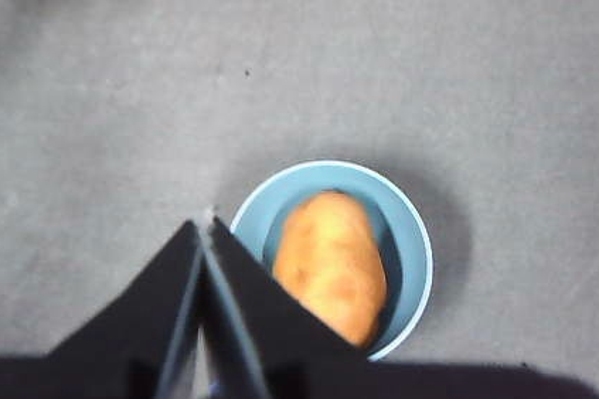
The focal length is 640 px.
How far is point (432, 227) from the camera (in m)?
0.408
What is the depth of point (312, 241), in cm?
37.1
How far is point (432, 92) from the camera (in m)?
0.445
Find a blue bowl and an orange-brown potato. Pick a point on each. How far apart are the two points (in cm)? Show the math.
Blue bowl: at (400, 229), depth ≈ 38.1 cm
Orange-brown potato: at (327, 265), depth ≈ 36.1 cm
Difference in the image plane ≈ 5.0 cm
Depth difference = 38.1 - 36.1 = 2.0 cm
Total distance = √(difference in the image plane² + depth difference²) = √(5.0² + 2.0²) = 5.4 cm
